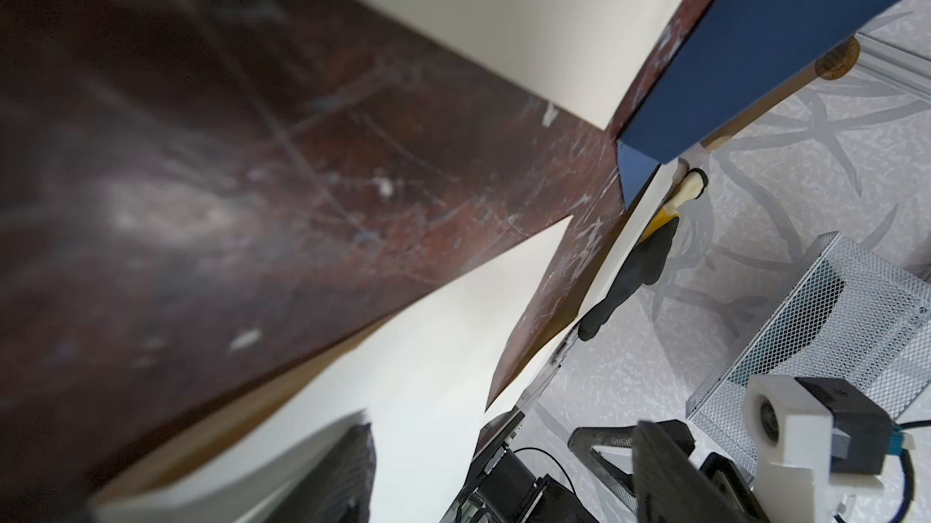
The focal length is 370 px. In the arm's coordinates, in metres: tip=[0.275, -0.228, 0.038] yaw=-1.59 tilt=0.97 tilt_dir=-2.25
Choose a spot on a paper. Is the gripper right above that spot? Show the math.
Paper: at (409, 381)
Where the gripper would land: (423, 360)
Offset right in the picture ~ -0.006 m
Offset up in the picture ~ -0.003 m
Picture right, in the arm's axes = (cos(yaw), sin(yaw)) = (cos(-1.59), sin(-1.59)) = (-0.019, -1.000)
Picture up, in the arm's axes = (-sin(yaw), cos(yaw)) = (1.000, -0.019)
Move = offset right * picture right + offset up * picture up = -0.006 * (-0.019, -1.000) + (-0.003) * (1.000, -0.019) = (-0.003, 0.006) m
New position = tip + move = (0.275, -0.228) + (-0.003, 0.006) = (0.272, -0.222) m
Length of the move = sqrt((-0.003)**2 + 0.006**2) = 0.007 m
Lined up (within 0.02 m)? 0.007 < 0.02, so yes
